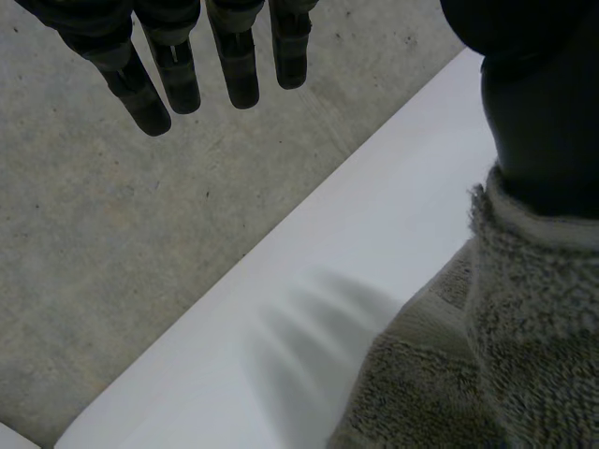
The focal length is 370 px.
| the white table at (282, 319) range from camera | 13.0 in |
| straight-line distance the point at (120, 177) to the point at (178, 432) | 12.2 in |
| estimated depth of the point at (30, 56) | 16.3 in |
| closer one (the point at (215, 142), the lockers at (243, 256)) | No lockers in view |
